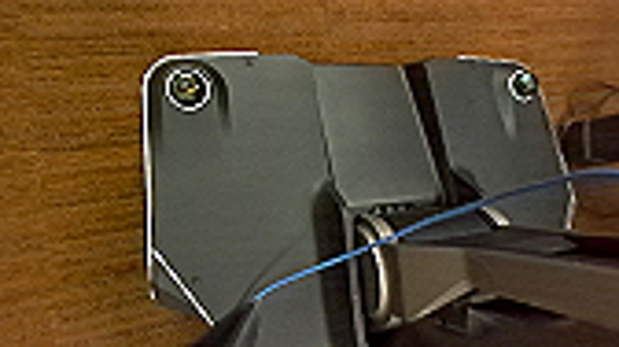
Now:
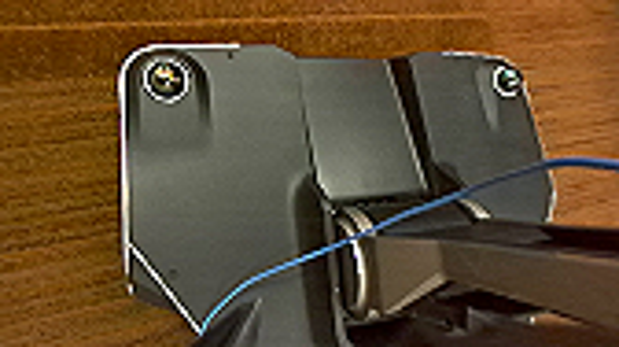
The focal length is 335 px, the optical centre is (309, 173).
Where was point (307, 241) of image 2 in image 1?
[326, 248]
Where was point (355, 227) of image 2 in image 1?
[376, 234]
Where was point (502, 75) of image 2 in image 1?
[518, 79]
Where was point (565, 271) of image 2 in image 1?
[597, 284]
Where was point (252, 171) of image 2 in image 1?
[271, 178]
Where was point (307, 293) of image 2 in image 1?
[327, 299]
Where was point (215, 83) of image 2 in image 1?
[234, 90]
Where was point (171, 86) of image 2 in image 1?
[192, 94]
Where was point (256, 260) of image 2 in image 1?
[275, 266]
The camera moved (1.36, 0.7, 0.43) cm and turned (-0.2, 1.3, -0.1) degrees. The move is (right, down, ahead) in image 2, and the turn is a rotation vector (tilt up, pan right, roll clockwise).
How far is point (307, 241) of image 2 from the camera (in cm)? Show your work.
In image 1: (326, 248)
Lens distortion: small
Without the rotation = (326, 248) rotated by (0.2, -1.3, 0.1) degrees = (318, 247)
Shift in x = 318 - 307 = 11 px
Pixels from centre = 318 - 309 = 9 px
Depth = (focal length × move right - pixels from centre × move ahead) / shift = (335 × 1.36 - 9 × 0.43) / 11 = (455.6 - 3.87) / 11 = 451.73 / 11 = 41.1 cm
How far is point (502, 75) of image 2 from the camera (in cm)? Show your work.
In image 1: (518, 79)
Lens distortion: small
Without the rotation = (518, 79) rotated by (0.2, -1.3, 0.1) degrees = (508, 79)
Shift in x = 508 - 502 = 6 px, too small to triangulate
Depth by eye ≈ 55.9 cm
